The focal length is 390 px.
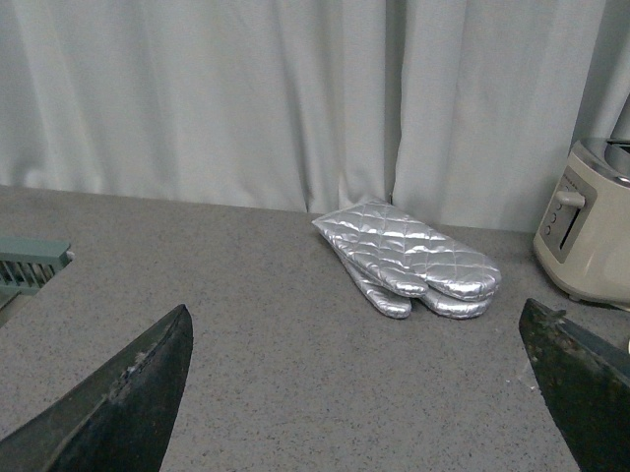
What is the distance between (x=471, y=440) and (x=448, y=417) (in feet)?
0.091

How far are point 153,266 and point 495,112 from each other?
0.560 meters

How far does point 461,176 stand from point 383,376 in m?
0.381

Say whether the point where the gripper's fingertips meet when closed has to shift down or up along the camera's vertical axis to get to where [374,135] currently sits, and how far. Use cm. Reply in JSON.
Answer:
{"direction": "up", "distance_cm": 18.8}

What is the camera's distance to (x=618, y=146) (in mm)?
547

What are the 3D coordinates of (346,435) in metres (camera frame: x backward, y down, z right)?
(-0.368, 0.182, 0.031)

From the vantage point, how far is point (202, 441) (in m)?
0.360

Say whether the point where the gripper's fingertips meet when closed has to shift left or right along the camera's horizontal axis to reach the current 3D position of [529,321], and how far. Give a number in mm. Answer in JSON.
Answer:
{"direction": "right", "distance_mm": 43}

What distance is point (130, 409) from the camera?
71mm

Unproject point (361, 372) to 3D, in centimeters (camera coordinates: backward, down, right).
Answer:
(-42.9, 14.3, 5.2)

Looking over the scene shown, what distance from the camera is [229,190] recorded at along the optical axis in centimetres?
72.4

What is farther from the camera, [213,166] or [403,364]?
[213,166]

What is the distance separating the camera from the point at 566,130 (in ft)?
1.882

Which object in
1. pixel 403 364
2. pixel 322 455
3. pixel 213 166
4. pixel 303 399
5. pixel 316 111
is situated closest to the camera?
pixel 322 455

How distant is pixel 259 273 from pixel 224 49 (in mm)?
343

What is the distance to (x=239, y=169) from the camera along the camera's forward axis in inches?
27.50

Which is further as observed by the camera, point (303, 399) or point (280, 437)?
point (303, 399)

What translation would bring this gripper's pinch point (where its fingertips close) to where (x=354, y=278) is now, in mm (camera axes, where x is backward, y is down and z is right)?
(-447, 33, 46)

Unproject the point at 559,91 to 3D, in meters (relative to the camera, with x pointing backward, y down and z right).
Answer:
(-0.549, -0.212, 0.346)

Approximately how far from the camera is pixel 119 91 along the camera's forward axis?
64.3 centimetres

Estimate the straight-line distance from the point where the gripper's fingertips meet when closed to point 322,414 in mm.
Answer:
322

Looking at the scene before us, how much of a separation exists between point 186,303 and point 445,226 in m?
0.453

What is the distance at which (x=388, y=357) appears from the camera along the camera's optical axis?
44.7 cm

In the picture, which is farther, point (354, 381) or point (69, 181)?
point (69, 181)

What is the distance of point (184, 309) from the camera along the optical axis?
0.094 meters

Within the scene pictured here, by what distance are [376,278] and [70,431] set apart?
465 millimetres

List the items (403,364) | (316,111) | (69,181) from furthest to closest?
1. (69,181)
2. (316,111)
3. (403,364)
